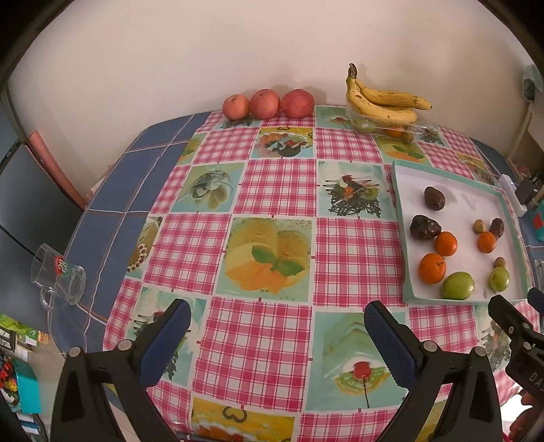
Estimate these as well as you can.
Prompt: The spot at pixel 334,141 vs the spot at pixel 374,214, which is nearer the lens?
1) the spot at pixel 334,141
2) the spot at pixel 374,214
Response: 2

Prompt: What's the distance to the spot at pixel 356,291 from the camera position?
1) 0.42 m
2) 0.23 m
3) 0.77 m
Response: 2

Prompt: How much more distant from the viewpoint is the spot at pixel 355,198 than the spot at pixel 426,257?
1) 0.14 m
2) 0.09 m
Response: 2

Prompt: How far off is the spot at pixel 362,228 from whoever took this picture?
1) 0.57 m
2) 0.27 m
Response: 2

